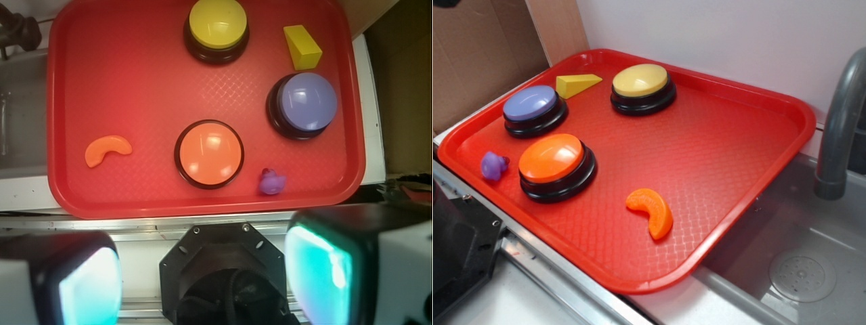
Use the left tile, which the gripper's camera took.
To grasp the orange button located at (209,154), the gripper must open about 8.2 centimetres.
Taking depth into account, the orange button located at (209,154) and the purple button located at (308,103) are 13.8 centimetres apart.
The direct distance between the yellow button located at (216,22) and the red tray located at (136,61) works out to 11.6 centimetres.
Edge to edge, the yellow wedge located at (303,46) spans 3.5 centimetres.
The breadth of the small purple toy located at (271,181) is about 3.0 centimetres.
